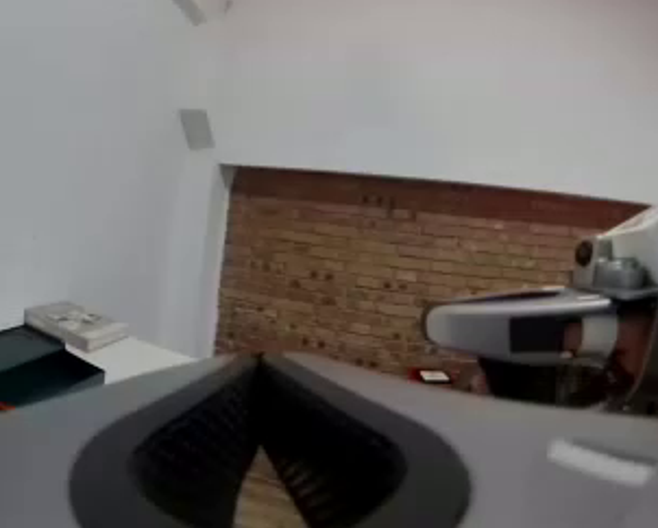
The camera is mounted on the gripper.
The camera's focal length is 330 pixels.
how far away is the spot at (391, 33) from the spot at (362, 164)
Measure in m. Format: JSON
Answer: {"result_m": 0.69}
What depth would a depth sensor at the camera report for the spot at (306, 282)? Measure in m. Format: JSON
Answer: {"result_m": 1.70}
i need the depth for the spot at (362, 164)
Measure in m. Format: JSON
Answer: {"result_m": 1.46}
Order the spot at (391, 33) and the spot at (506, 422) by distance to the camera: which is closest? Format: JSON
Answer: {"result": "spot at (506, 422)"}
